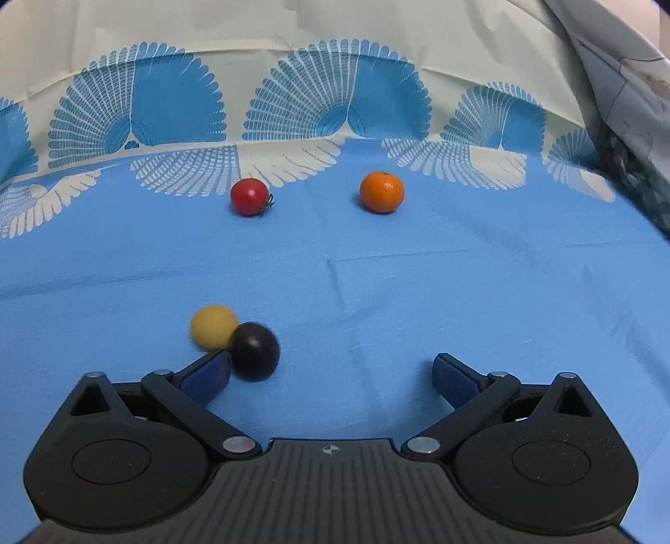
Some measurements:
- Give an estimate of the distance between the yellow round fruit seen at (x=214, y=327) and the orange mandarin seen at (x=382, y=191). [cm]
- approx 17.4 cm
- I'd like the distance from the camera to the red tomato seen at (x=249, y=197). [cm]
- Maybe 23.6 cm.
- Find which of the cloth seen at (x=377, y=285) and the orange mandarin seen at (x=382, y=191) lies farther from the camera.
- The orange mandarin is farther.
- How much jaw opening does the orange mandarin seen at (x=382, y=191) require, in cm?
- Just about 3.9 cm.
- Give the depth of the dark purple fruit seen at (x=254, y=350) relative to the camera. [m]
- It's 0.137 m away.
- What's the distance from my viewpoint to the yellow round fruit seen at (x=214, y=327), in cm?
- That's 14.6 cm.
